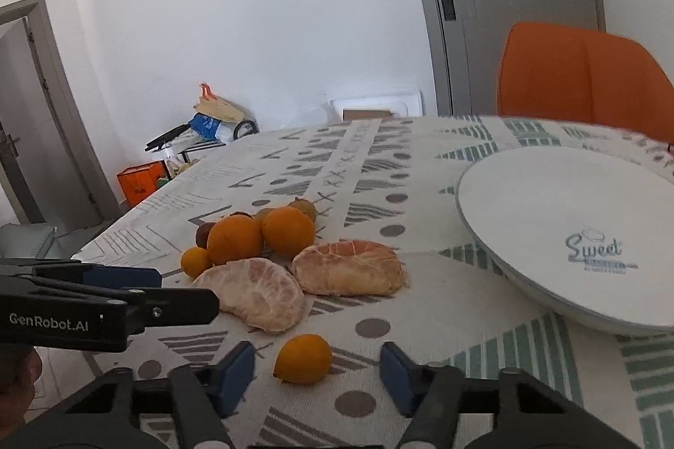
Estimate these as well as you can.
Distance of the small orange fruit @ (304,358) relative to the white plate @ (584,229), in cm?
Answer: 21.3 centimetres
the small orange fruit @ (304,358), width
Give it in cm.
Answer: 2.5 centimetres
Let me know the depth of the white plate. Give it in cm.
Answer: 19.7 centimetres
